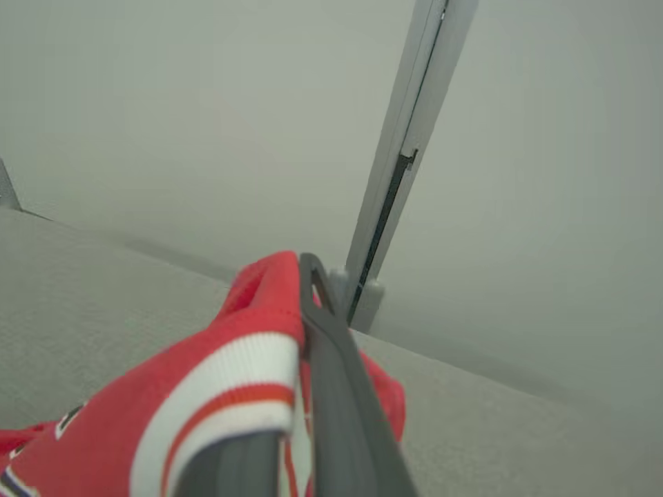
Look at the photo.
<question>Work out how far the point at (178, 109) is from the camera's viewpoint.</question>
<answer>0.578 m.</answer>
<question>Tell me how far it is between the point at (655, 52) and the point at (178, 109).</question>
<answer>0.666 m.</answer>
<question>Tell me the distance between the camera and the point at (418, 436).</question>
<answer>0.323 m.</answer>
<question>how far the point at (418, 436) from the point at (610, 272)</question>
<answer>0.403 m.</answer>
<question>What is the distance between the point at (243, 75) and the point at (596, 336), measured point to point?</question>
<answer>0.704 m.</answer>
